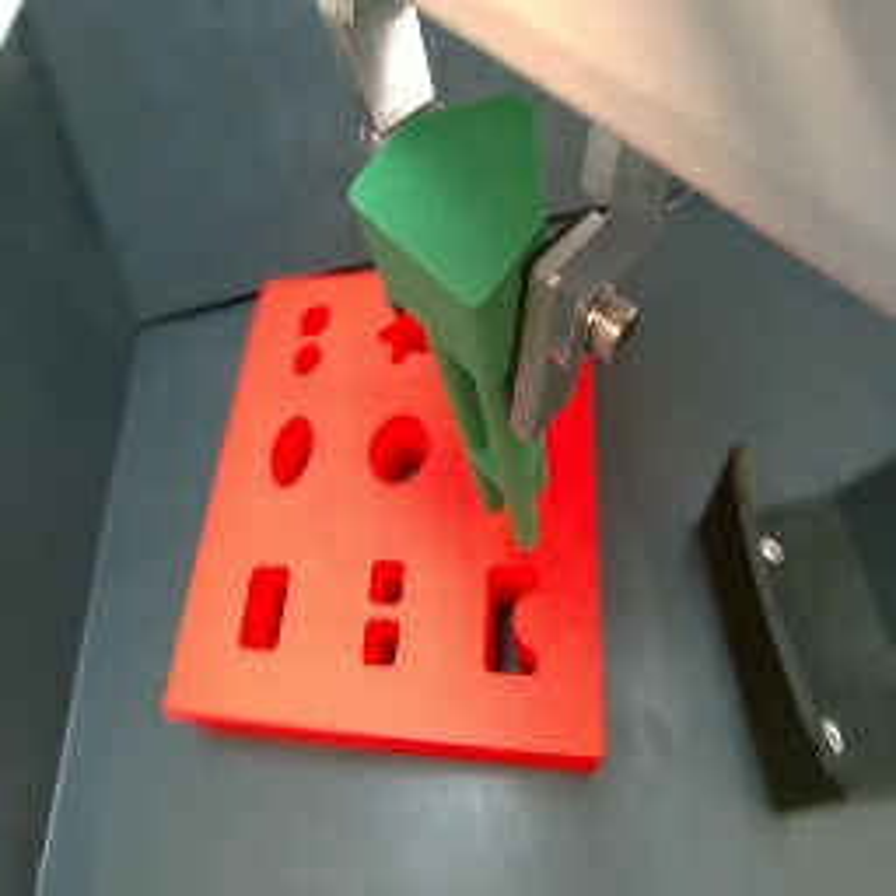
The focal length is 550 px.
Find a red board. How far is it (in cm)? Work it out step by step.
Location: (351, 586)
Opposite edges: (216, 491), (598, 539)
Apparent span = √((598 − 216)² + (539 − 491)²) = 385 px
Physical span ≈ 22.8 cm
Distance = focal length × physical span / apparent span = 550 × 22.8 / 385 = 32.6 cm
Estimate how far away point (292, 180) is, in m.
0.44
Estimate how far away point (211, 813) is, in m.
0.32
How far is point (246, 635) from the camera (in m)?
0.31
